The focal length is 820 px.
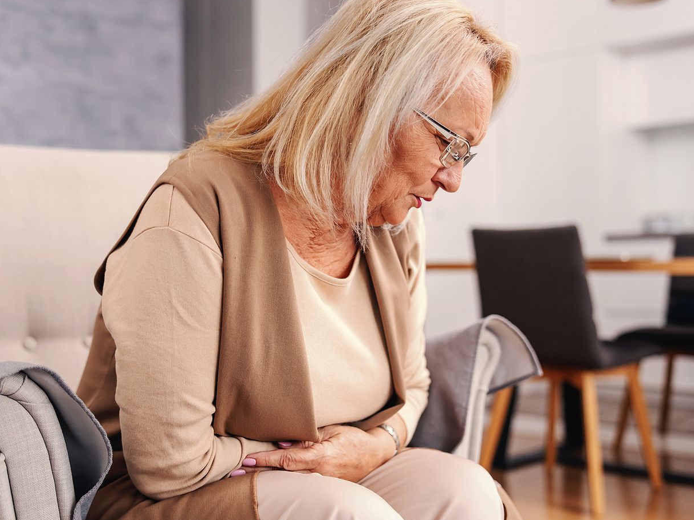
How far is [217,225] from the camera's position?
0.99m

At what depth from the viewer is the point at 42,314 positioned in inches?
55.0

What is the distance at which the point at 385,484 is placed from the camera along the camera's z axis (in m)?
1.10

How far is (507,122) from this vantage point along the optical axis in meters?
5.40

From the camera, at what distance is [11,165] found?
1421mm

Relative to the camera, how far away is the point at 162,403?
0.91 m

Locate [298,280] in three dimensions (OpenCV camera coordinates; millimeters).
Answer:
(-64, 27, 1077)

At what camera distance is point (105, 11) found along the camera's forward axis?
364cm

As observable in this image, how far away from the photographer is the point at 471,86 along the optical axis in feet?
3.60

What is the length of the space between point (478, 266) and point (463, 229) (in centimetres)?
230

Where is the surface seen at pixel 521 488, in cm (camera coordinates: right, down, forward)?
(57, 75, 272)

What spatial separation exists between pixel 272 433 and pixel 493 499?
30 cm

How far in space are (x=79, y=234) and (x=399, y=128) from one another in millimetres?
665

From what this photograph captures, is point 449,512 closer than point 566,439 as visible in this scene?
Yes

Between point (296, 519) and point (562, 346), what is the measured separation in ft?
5.92

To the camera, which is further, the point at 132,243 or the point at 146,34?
the point at 146,34

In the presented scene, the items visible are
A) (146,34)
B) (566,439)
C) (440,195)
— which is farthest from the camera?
(440,195)

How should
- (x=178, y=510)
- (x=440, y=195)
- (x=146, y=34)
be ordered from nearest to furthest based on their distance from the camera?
1. (x=178, y=510)
2. (x=146, y=34)
3. (x=440, y=195)

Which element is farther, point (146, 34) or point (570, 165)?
point (570, 165)

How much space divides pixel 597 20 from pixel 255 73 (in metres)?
2.13

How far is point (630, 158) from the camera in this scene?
17.5 ft

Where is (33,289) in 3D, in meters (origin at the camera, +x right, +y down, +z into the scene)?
(-0.54, 0.05, 1.39)

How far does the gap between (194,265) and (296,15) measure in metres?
4.30
